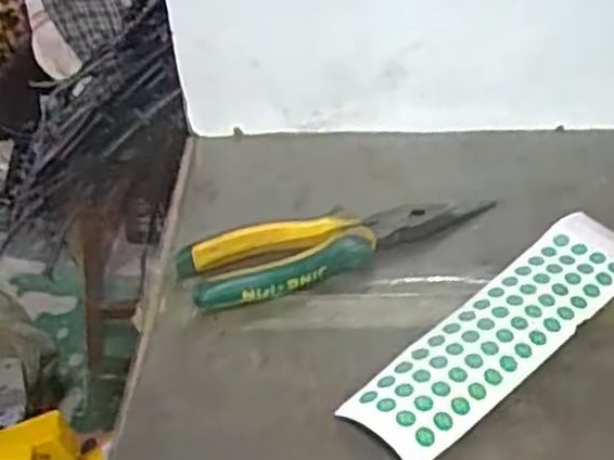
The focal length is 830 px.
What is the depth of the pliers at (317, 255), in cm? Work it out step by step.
Edge pixels: (176, 272), (493, 207)
Actual size across the view ≈ 19.5 cm
Apparent size = √((493 - 176)² + (272 - 207)²) = 324 px
Depth = focal length · actual size / apparent size = 830 · 19.5 / 324 = 50.0 cm
